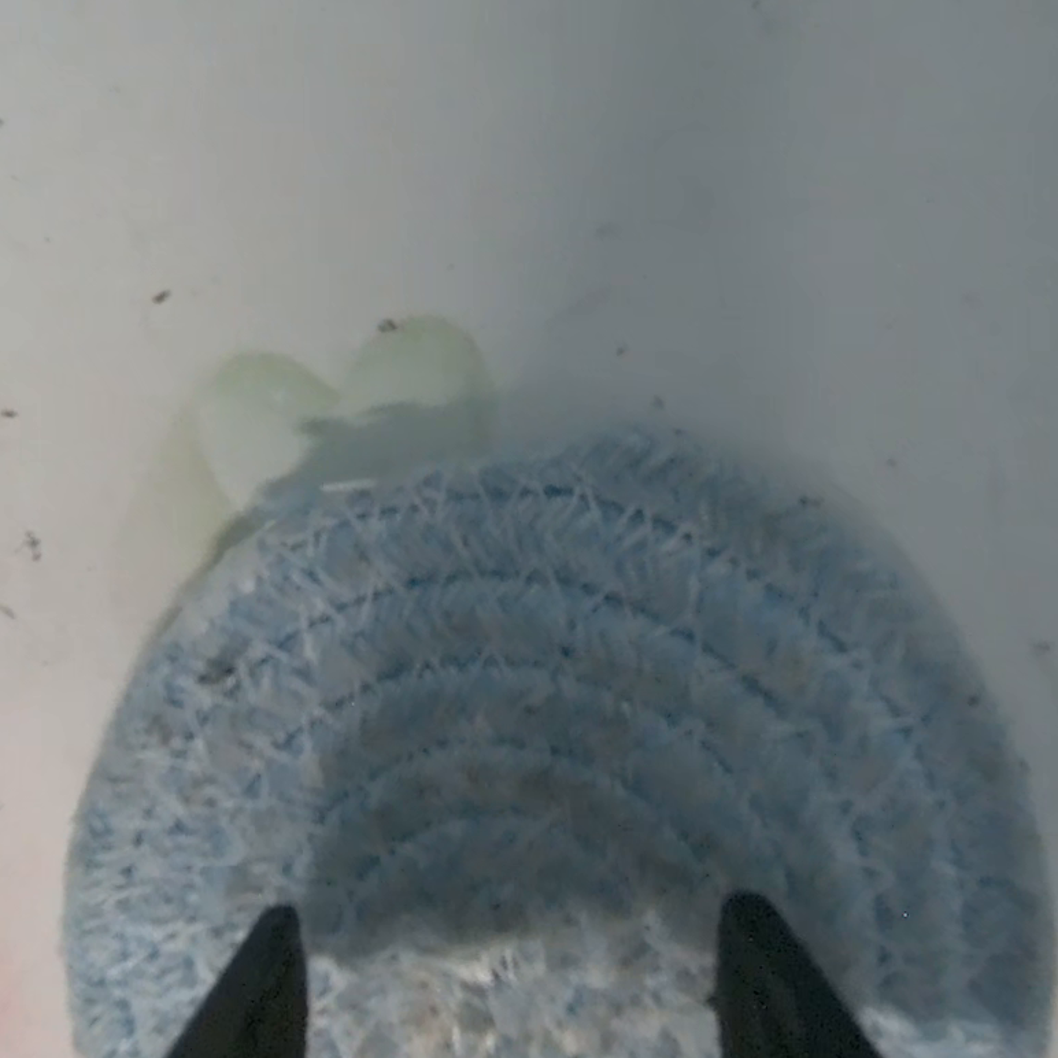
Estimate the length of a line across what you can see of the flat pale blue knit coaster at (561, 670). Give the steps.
True size ≈ 10.8 cm
Edge pixels: (74, 817), (1035, 817)
Apparent size = 1035 - 74 = 961 px
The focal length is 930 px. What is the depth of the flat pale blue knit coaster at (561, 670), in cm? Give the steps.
Depth = focal length × true size / apparent size = 930 × 10.8 / 961 = 10.5 cm
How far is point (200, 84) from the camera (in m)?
0.102
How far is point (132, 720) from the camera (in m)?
0.109
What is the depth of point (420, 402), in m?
0.102
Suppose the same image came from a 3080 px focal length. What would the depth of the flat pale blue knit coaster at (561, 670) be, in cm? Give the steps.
Depth = focal length × true size / apparent size = 3080 × 10.8 / 961 = 34.6 cm
